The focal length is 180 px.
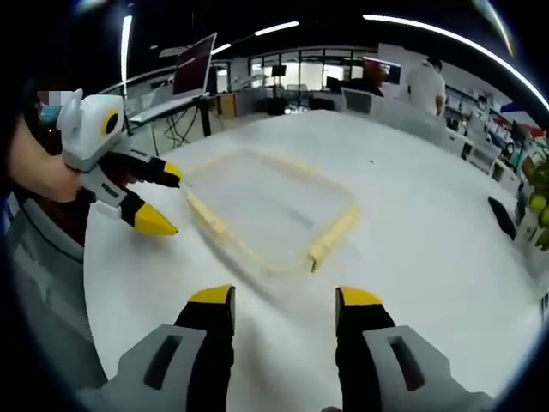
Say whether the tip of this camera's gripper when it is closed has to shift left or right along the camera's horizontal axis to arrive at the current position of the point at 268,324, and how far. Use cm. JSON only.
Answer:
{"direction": "left", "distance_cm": 2.3}

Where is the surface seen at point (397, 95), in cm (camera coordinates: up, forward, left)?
(190.3, 215.4, -194.1)

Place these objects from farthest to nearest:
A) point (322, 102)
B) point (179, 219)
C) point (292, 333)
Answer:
1. point (322, 102)
2. point (179, 219)
3. point (292, 333)

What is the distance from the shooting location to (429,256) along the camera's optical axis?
173 mm

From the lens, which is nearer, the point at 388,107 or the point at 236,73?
the point at 388,107

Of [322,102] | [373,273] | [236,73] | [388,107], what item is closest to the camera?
[373,273]

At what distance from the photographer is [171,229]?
162mm

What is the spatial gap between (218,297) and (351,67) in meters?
5.66

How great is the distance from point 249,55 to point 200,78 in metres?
5.87

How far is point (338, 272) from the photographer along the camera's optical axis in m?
0.17

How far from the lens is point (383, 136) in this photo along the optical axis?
0.58 m

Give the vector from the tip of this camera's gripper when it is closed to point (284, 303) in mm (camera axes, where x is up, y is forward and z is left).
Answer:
(-30, 21, 9)

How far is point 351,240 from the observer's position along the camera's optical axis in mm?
203

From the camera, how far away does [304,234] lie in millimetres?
213

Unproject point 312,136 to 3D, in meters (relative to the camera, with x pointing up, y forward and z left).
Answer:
(0.215, 0.509, -0.091)

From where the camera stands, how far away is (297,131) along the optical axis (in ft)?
1.81

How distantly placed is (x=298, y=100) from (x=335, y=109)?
1.21m

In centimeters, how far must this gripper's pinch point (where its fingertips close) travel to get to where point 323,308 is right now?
4.5

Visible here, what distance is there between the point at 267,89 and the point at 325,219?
5.47 meters

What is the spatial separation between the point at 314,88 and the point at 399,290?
220.69 inches

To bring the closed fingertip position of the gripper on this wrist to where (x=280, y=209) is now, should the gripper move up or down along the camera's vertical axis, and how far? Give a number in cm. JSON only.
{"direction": "up", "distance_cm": 5.4}

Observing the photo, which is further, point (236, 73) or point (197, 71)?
point (236, 73)

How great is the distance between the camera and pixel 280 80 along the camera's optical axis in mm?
4367

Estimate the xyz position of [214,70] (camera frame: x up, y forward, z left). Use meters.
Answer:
(4.207, 4.078, 2.046)

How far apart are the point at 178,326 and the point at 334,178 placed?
1.015 feet

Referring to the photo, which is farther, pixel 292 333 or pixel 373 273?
pixel 373 273

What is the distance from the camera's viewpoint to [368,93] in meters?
1.55
